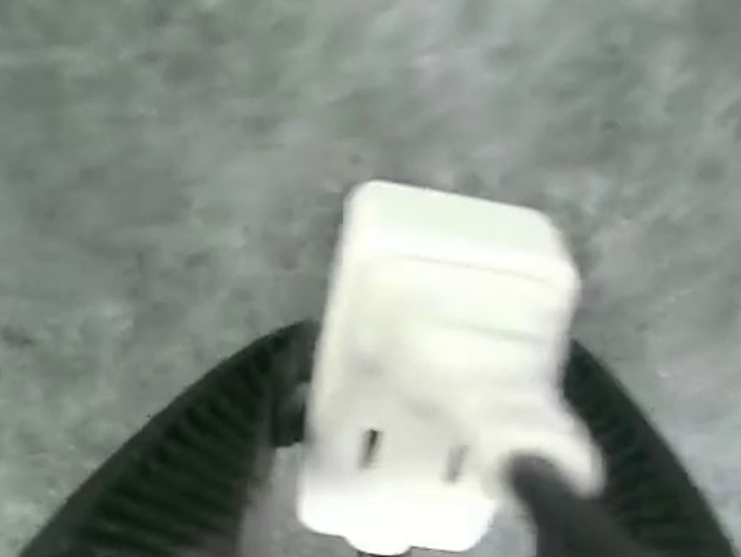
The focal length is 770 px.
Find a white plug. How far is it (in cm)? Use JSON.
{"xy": [454, 288], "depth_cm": 9.2}
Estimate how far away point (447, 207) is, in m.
0.100
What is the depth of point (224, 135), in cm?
10.6
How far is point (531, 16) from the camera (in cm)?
9.9
